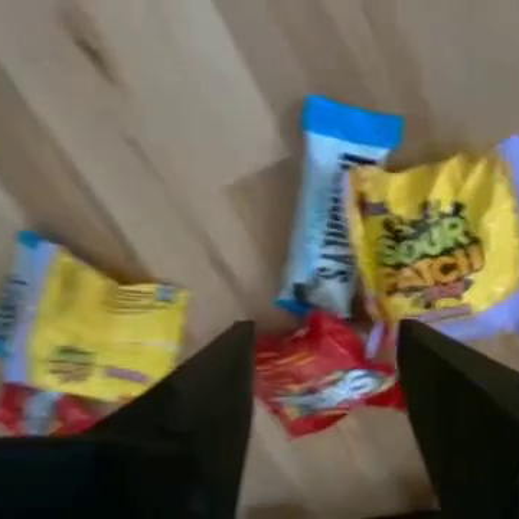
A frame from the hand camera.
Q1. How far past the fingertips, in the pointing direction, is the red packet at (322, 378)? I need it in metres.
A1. Approx. 0.07 m

